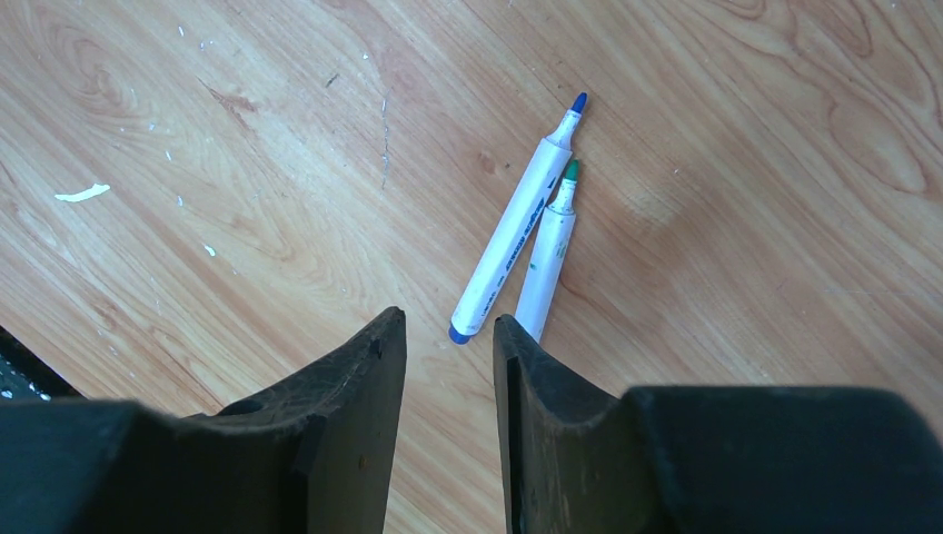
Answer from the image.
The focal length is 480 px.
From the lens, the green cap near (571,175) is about 7 in away.
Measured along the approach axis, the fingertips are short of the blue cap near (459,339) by 1 in.
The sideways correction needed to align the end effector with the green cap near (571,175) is 2 in right.
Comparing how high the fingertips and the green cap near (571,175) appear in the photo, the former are lower.
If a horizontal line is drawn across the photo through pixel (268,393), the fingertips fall above it.
